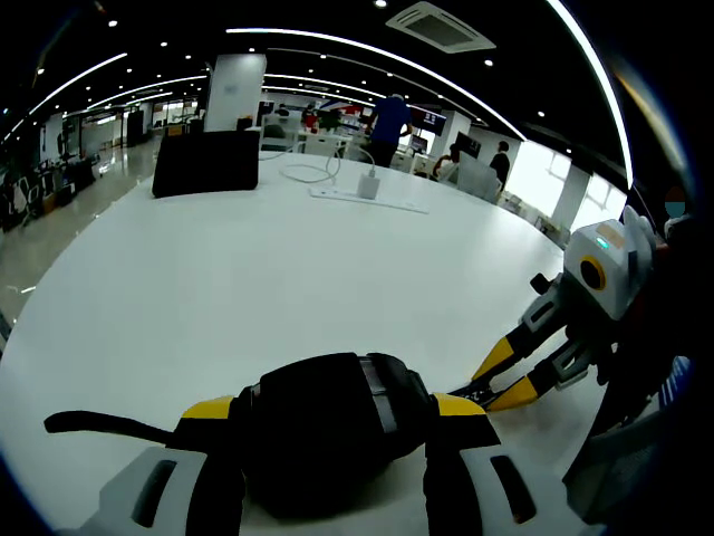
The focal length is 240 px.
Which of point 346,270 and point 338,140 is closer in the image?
point 346,270

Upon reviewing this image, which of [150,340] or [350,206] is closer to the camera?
[150,340]

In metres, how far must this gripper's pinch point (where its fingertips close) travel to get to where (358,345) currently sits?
0.079

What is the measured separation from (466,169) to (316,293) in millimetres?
1596

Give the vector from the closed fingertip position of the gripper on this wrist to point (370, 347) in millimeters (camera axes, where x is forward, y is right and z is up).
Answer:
(79, 20, 4)

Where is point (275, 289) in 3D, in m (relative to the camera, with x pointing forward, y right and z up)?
(0.224, -0.067, -0.006)

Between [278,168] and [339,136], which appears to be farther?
[339,136]

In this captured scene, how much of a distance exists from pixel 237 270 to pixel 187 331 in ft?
0.295

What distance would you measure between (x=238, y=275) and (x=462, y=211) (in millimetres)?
760

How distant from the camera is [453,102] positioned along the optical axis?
403.1 centimetres

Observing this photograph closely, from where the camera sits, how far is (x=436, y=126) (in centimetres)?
308.8

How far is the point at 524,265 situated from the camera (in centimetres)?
48.8

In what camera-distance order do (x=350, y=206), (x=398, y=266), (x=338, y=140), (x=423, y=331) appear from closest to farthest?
(x=423, y=331), (x=398, y=266), (x=350, y=206), (x=338, y=140)

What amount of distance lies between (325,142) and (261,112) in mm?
3113

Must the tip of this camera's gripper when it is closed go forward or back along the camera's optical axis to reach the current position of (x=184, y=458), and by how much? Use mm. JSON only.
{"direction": "back", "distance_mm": 69}

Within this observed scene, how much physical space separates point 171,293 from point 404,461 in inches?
9.46

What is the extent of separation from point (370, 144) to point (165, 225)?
2983 millimetres

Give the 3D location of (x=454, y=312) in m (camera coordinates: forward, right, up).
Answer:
(0.259, 0.132, -0.034)

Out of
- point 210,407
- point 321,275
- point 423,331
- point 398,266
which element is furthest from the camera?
point 398,266

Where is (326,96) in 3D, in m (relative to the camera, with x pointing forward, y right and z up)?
(4.905, -0.459, 4.979)

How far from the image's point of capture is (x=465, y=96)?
3506 millimetres

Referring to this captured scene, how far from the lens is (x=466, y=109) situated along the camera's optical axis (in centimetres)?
413.9

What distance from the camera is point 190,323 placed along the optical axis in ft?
0.548

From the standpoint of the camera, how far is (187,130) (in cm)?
381.9

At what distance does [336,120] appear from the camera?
300.7cm

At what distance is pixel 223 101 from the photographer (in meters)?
3.370

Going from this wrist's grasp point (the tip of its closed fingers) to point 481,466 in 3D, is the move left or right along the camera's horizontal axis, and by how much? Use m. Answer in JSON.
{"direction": "right", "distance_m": 0.038}
